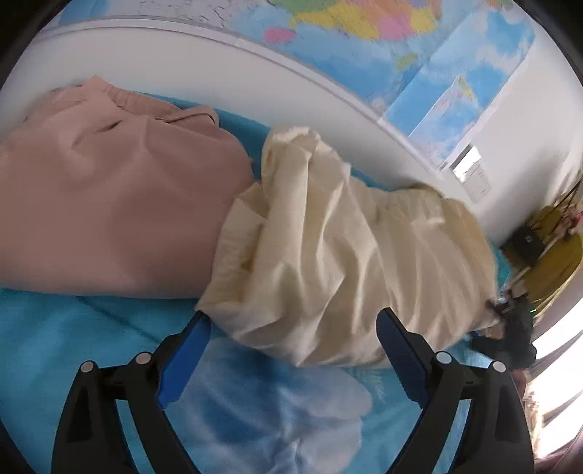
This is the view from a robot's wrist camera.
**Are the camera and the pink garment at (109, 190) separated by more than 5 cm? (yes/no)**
Yes

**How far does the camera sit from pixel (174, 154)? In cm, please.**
Depth: 15.0 cm.

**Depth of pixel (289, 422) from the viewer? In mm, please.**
The camera is 116 mm from pixel (289, 422).

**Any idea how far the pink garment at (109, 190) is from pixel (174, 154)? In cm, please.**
Just about 6.4 cm.

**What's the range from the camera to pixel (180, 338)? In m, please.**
Somewhere near 0.078 m.

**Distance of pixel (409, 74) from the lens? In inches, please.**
Around 9.3 in.

